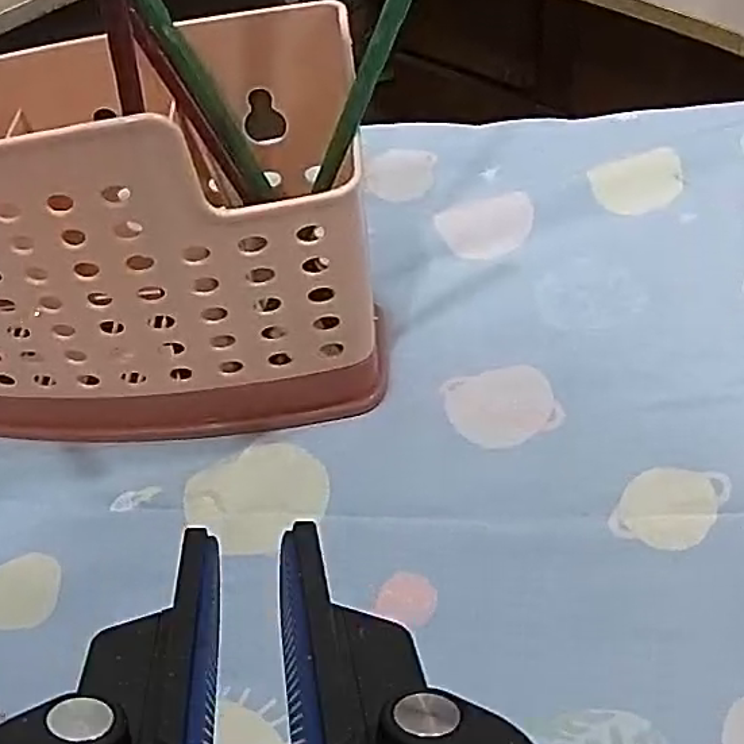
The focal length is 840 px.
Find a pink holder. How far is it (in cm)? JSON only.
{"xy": [58, 255], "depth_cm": 27.7}
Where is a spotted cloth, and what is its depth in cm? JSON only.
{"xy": [704, 469], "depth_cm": 26.7}
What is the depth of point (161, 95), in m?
0.293
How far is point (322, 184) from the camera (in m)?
0.287
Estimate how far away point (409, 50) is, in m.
0.948
